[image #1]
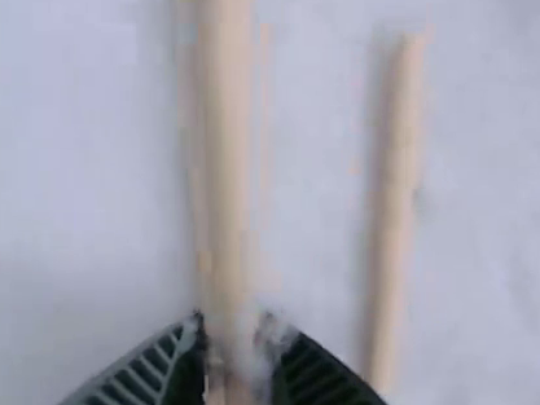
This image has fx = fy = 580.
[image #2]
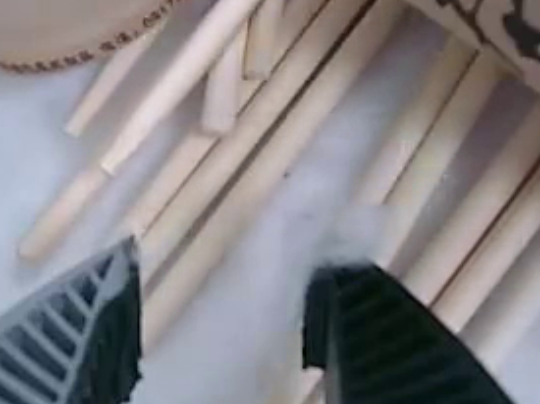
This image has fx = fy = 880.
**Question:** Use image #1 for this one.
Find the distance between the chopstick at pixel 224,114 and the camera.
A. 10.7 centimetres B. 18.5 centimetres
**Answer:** A

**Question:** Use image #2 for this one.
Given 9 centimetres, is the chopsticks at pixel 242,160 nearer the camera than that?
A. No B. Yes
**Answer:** A

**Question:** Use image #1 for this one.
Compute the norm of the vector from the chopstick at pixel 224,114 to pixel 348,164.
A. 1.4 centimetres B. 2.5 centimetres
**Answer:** B

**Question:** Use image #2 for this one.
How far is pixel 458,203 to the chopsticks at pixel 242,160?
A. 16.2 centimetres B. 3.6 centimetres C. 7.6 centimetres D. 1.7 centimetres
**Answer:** B

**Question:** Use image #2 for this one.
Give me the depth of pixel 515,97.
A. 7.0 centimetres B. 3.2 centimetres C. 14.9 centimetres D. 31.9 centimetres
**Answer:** C

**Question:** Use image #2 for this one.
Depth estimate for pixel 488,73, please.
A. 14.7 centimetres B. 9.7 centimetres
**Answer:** A

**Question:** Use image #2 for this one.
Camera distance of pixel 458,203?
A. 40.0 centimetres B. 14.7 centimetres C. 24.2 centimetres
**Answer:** B

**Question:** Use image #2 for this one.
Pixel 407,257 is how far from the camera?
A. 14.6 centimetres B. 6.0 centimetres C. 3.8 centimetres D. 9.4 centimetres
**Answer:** A

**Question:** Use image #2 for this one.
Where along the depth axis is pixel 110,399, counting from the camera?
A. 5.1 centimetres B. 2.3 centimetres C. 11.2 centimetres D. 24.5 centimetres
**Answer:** C

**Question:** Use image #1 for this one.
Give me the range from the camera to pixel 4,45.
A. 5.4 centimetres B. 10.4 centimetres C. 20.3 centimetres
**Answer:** B

